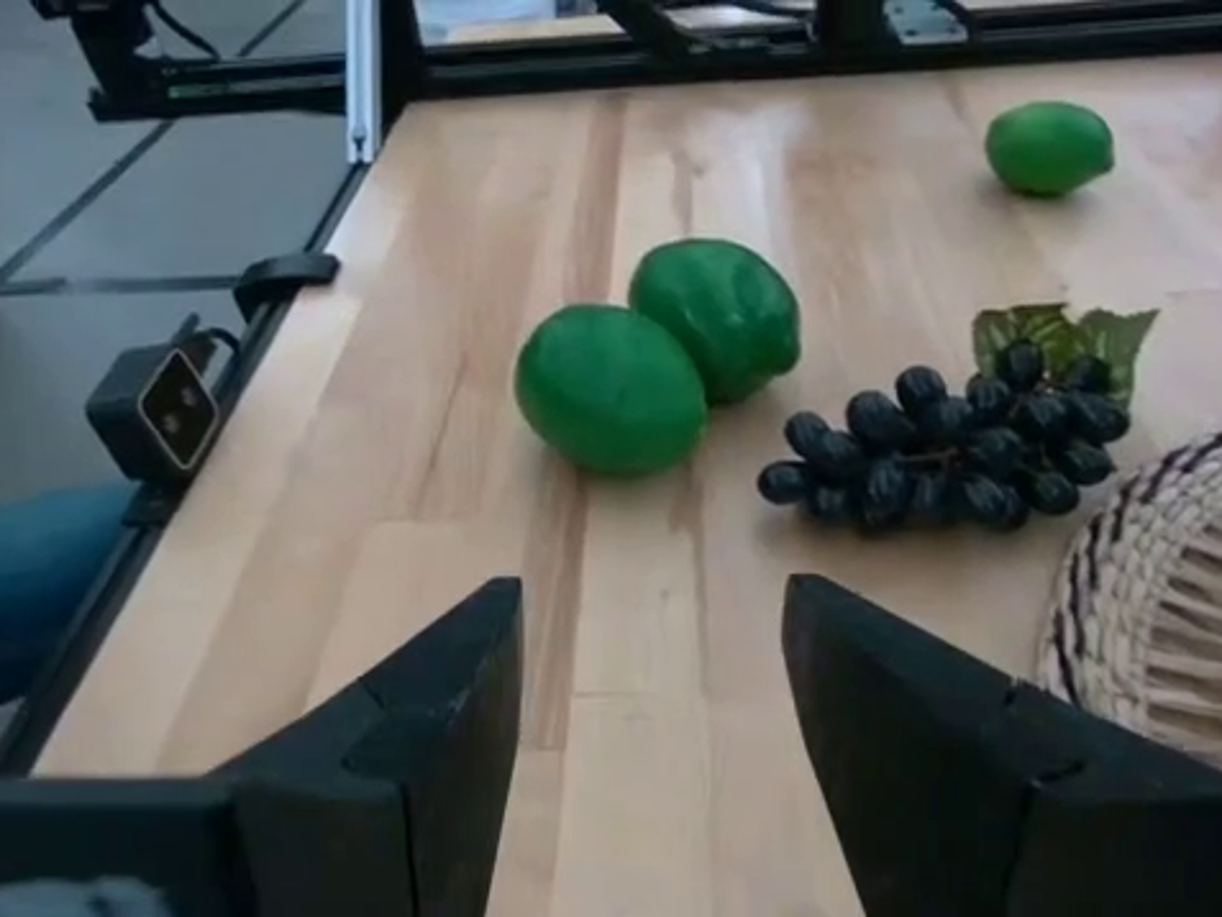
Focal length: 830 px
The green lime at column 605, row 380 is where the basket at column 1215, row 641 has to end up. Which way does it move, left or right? left
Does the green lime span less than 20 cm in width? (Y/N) Y
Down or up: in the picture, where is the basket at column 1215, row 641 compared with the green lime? down
